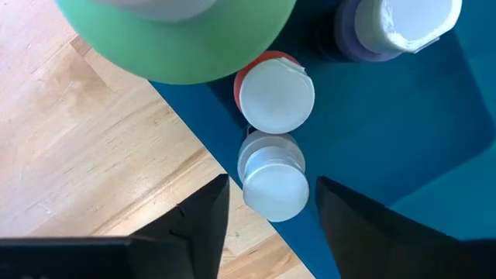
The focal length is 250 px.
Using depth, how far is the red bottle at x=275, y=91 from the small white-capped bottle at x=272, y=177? 34mm
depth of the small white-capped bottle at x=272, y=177 100mm
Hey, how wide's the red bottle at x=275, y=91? 27mm
